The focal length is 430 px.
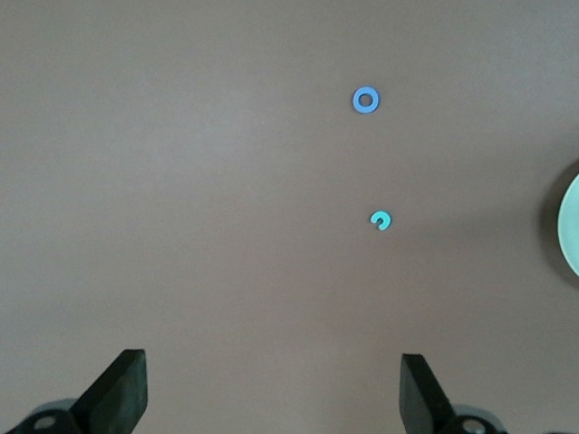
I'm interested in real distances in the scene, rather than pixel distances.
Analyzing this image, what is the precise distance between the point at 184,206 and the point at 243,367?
0.833 feet

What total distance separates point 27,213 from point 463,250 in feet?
2.065

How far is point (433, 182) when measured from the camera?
567 millimetres

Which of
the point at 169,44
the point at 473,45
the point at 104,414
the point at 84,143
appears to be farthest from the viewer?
the point at 84,143

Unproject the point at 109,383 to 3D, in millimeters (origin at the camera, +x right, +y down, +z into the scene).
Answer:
(-52, 48, 127)

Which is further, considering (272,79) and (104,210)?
(104,210)

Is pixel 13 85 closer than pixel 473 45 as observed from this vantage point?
No

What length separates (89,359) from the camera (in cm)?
67.8

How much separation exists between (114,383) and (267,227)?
0.481m

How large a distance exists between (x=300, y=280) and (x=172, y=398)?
28.0 centimetres

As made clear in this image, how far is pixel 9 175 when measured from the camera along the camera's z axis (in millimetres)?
639

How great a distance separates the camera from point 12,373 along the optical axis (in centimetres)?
70.0

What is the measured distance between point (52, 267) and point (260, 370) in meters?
0.348

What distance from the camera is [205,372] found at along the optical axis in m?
0.657

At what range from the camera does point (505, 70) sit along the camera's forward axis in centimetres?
53.1

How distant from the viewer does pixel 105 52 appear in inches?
23.22

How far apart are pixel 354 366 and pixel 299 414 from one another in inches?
4.51

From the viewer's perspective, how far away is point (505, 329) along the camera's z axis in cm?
59.0

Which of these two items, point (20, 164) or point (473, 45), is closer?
point (473, 45)

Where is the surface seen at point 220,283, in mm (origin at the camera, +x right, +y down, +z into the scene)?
(-99, 97, 629)

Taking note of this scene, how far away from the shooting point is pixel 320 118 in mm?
571

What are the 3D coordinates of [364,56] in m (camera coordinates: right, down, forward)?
(0.096, -0.207, 0.550)

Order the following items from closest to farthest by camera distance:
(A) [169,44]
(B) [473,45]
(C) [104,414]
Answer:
1. (C) [104,414]
2. (B) [473,45]
3. (A) [169,44]
